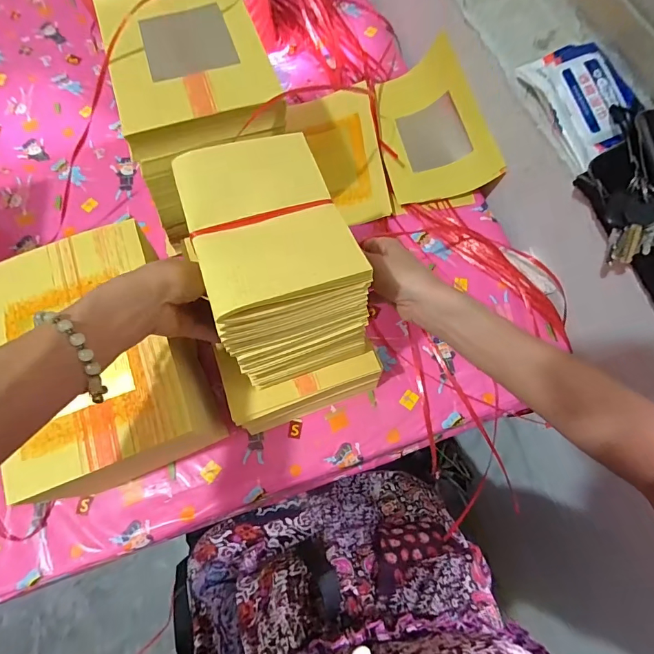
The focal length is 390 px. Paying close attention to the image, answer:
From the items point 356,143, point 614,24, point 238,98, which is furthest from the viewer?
point 356,143

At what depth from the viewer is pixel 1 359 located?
0.705ft

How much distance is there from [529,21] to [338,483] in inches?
26.94

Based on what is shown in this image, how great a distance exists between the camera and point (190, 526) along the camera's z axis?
43.3cm

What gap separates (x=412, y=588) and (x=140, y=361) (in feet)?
1.201

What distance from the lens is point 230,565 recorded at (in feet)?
1.837

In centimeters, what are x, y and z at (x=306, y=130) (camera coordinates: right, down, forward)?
(-3.2, -30.3, 60.5)

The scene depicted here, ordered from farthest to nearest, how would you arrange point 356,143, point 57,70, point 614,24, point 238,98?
point 57,70
point 356,143
point 614,24
point 238,98

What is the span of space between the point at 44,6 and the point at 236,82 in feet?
1.981

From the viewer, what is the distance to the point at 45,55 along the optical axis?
2.180 feet

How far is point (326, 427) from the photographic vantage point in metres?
0.470

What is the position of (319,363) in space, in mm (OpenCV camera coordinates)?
(-8, 36, 394)

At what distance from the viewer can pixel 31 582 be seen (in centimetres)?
41.7

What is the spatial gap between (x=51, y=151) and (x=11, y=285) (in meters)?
0.341

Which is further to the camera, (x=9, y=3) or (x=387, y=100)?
(x=9, y=3)

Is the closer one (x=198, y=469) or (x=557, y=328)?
(x=198, y=469)

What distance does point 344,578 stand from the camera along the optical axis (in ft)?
1.376

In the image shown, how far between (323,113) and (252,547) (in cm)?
66.3

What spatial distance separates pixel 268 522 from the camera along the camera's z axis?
59.3cm

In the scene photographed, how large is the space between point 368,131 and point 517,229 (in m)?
0.261

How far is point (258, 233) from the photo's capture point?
30.0 cm

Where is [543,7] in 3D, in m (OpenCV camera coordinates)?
(0.279, -0.411, 0.505)
